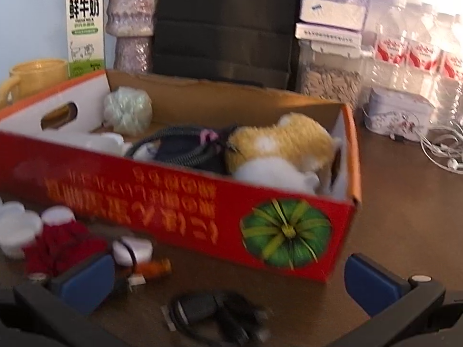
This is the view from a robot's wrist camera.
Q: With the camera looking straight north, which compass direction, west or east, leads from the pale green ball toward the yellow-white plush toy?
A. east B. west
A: A.
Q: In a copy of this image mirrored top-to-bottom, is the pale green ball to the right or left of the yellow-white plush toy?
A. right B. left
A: B.
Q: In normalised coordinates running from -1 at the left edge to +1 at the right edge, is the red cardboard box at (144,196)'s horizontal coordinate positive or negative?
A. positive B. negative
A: B.
